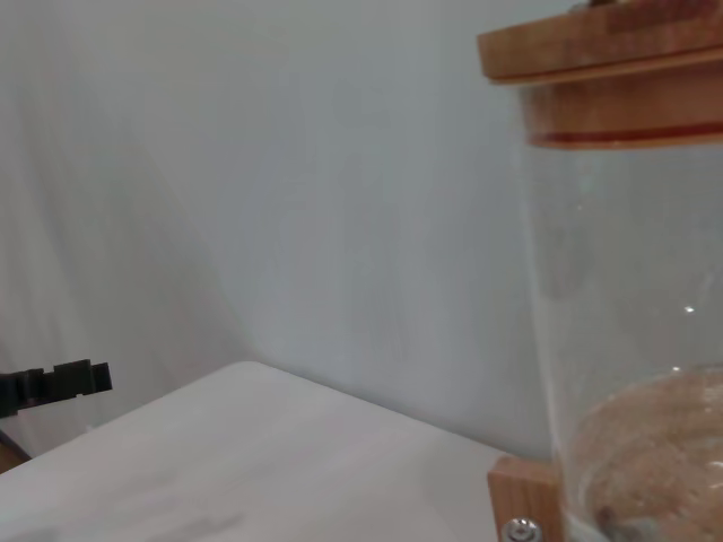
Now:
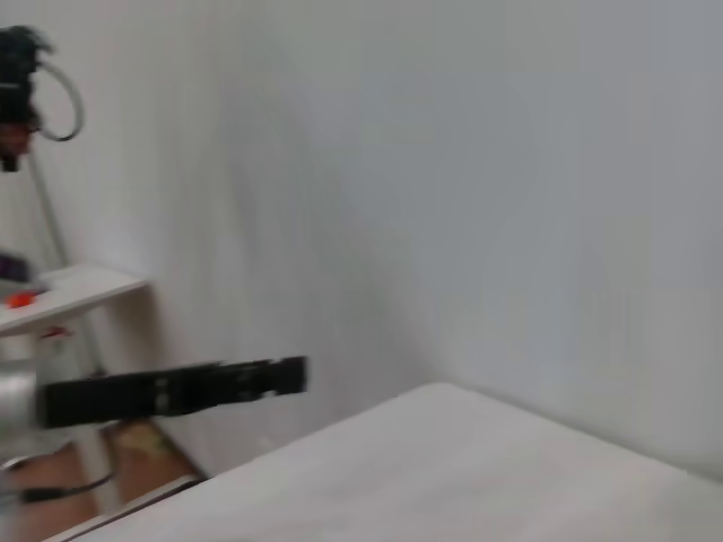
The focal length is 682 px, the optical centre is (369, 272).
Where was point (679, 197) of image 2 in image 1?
[420, 184]
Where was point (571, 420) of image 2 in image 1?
[355, 392]
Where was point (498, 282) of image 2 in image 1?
[285, 265]
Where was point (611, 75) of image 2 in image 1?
[358, 67]
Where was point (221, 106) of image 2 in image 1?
[8, 82]
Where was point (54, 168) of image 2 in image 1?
out of view
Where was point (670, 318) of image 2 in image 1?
[423, 295]
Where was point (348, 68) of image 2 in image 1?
[128, 46]
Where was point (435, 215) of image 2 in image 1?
[224, 199]
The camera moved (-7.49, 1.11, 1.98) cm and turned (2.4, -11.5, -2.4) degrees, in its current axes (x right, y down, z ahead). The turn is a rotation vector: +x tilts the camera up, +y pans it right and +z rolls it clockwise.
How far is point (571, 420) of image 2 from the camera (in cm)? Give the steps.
Same point in image 1: (355, 392)
Lens distortion: small
Without the rotation = (355, 392) rotated by (-2.4, 11.5, 2.4) degrees = (488, 426)
Shift in x = 488 - 571 = -83 px
Pixels from centre = 488 - 369 = 119 px
Depth = (focal length * move right - pixels from centre * move ahead) / shift = (682 * (-7.49) - 119 * 1.98) / (-83) = (-5108.18 - 235.62) / (-83) = -5343.8 / (-83) = 64.4 cm
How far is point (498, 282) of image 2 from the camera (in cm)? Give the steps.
Same point in image 1: (285, 265)
Lens distortion: small
Without the rotation = (285, 265) rotated by (-2.4, 11.5, 2.4) degrees = (422, 293)
Shift in x = 422 - 498 = -76 px
Pixels from centre = 422 - 369 = 53 px
Depth = (focal length * move right - pixels from centre * move ahead) / shift = (682 * (-7.49) - 53 * 1.98) / (-76) = (-5108.18 - 104.94) / (-76) = -5213.12 / (-76) = 68.6 cm
